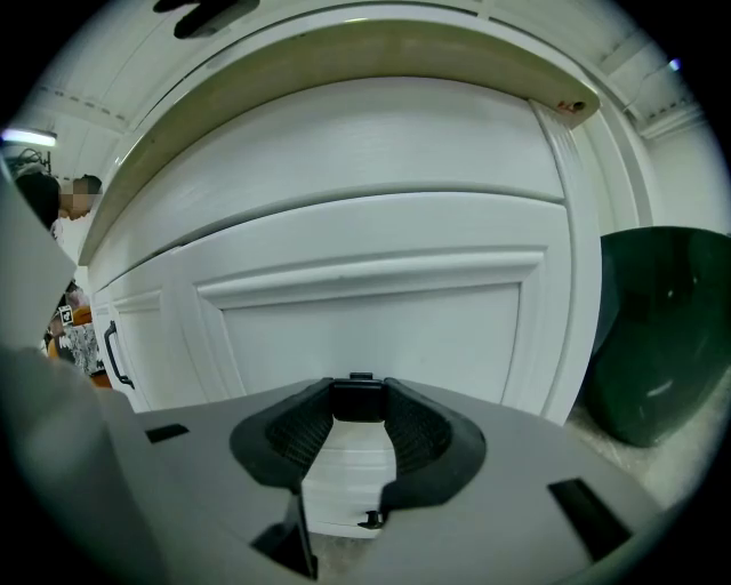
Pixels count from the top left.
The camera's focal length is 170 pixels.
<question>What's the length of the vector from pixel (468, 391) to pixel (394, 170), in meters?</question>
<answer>0.149</answer>
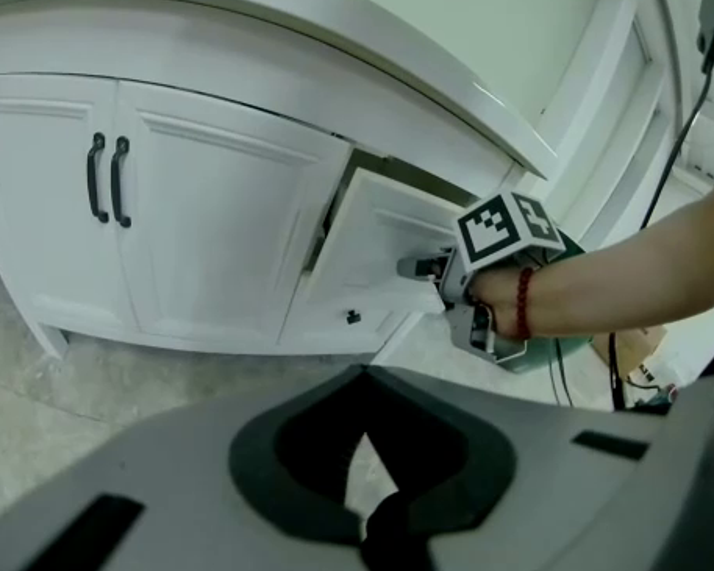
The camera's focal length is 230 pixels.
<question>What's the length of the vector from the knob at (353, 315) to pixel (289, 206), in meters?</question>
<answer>0.289</answer>
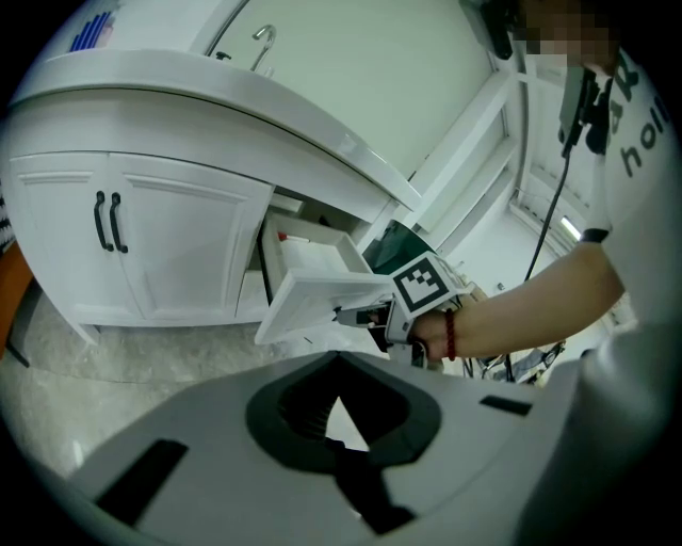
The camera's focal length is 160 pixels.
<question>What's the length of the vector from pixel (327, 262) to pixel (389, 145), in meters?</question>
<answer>1.065</answer>
